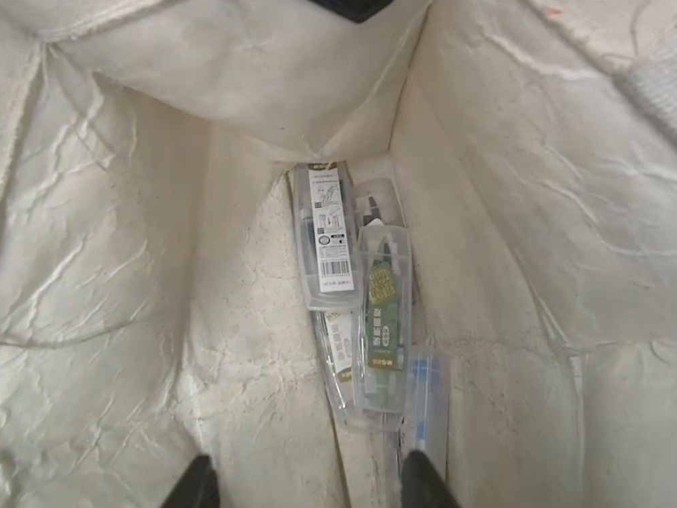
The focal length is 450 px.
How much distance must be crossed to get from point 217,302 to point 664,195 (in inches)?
8.98

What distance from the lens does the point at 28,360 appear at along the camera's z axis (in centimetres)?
15.9

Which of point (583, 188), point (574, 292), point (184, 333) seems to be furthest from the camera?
point (184, 333)

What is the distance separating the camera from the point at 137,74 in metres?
0.14

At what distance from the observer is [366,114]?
24.2 centimetres

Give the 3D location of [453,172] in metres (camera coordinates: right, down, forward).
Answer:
(0.058, -0.039, 0.234)

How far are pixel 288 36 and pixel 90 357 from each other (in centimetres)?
14.3

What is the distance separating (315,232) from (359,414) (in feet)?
0.37

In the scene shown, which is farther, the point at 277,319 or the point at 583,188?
the point at 277,319

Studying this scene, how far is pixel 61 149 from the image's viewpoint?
0.14 m

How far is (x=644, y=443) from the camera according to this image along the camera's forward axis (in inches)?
6.19

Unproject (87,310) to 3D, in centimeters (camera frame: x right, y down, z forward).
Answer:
(-9.9, 2.0, 17.3)

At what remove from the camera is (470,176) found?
8.40 inches

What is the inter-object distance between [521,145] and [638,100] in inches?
1.82

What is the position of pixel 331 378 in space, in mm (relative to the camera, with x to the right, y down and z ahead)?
(-6, 74, 298)

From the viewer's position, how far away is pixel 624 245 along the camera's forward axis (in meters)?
0.14

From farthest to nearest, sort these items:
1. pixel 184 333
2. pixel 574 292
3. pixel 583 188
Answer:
pixel 184 333
pixel 574 292
pixel 583 188

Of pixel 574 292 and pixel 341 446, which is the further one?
pixel 341 446

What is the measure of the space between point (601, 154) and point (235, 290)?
21.5 cm

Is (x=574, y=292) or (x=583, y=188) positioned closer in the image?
(x=583, y=188)

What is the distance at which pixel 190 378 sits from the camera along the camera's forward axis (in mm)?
260

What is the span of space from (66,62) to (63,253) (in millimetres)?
61

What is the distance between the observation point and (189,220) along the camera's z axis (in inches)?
9.80
